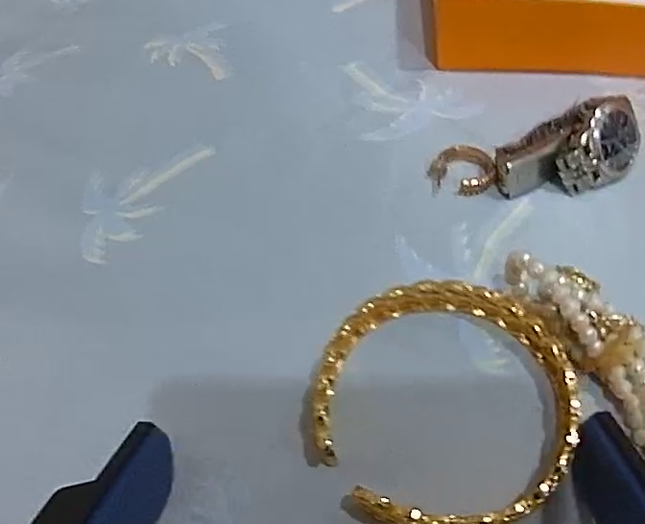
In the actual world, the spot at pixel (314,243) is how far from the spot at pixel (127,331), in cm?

5.5 cm

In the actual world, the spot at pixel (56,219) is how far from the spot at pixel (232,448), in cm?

10.1 cm

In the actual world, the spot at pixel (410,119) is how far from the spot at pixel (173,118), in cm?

8.4 cm

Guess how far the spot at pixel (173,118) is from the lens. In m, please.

0.203 m

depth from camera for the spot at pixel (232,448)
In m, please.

0.124 m

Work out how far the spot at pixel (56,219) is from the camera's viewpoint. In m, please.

0.177 m

